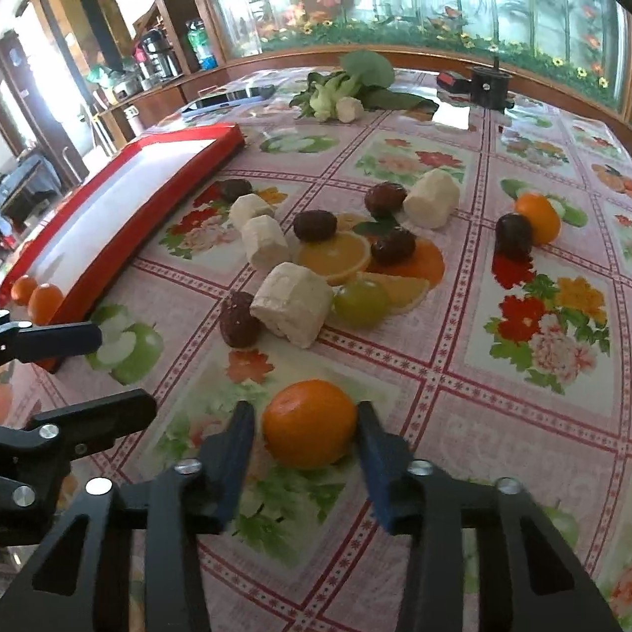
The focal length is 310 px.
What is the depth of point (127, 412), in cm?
10.0
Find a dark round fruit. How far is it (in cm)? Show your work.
Pixel: (312, 224)
Endpoints: (293, 225), (337, 225)
Size in pixels = 337 − 293 = 44 px
Real size ≈ 2.7 cm
Distance = focal length × real size / size in pixels = 310 × 2.7 / 44 = 19.0 cm
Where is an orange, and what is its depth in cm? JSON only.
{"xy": [309, 419], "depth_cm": 10.1}
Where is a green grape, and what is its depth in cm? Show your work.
Pixel: (362, 303)
Endpoints: (343, 285), (380, 322)
Size in pixels = √((380 − 343)² + (322 − 285)²) = 52 px
Real size ≈ 2.4 cm
Distance = focal length × real size / size in pixels = 310 × 2.4 / 52 = 14.3 cm
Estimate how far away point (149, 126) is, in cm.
128.1
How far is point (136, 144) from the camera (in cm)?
32.9
